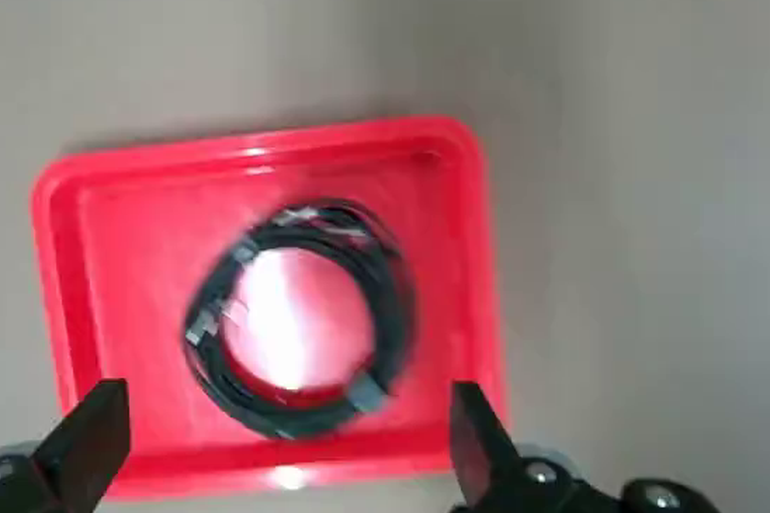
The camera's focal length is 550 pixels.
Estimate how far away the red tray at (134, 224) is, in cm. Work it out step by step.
Actual size ≈ 32.9 cm
Edge pixels: (51, 335), (493, 286)
Apparent size = sqrt((493 - 51)^2 + (335 - 286)^2) = 445 px
Distance = focal length * actual size / apparent size = 550 * 32.9 / 445 = 40.7 cm
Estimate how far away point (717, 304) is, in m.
0.42
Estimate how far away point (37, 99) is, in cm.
42.0
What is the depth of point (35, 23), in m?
0.42
